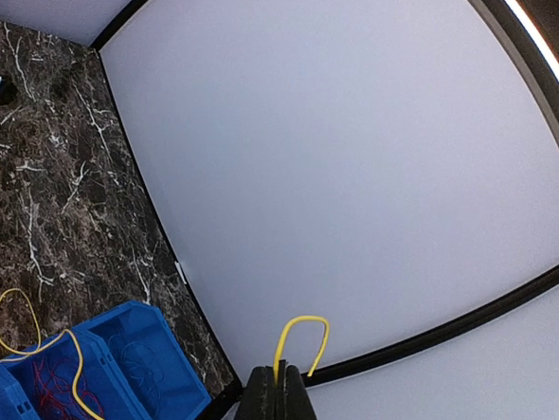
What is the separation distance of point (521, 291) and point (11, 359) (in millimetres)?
912

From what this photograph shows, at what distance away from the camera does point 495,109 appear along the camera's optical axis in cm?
55.0

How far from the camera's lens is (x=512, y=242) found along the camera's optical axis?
0.558 m

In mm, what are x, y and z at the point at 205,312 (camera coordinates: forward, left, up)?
(827, 199, -274)

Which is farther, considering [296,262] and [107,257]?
[296,262]

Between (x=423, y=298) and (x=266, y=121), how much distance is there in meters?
0.523

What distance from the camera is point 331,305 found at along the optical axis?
2.317ft

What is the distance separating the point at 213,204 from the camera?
791 millimetres

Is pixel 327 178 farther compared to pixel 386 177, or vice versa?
pixel 327 178

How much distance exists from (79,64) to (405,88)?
2.918 feet

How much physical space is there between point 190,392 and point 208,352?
21.4 centimetres

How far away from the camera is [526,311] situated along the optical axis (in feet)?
1.637

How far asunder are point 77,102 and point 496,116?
1.005 m

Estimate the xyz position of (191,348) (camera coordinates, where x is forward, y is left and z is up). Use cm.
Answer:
(70.3, 20.7, -32.7)

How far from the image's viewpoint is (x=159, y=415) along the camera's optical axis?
0.501 m

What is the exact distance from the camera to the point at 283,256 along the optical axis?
737mm

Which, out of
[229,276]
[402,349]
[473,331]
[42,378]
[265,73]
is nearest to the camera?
[42,378]

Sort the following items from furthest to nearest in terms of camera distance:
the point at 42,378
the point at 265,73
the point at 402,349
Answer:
the point at 265,73, the point at 402,349, the point at 42,378

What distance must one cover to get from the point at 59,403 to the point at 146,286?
1.115ft

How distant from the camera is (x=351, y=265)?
68.5 centimetres

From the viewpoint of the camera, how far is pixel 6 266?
1.326 ft

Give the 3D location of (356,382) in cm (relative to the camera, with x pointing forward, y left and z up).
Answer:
(62.9, -17.1, -37.6)

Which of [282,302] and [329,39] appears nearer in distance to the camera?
[329,39]
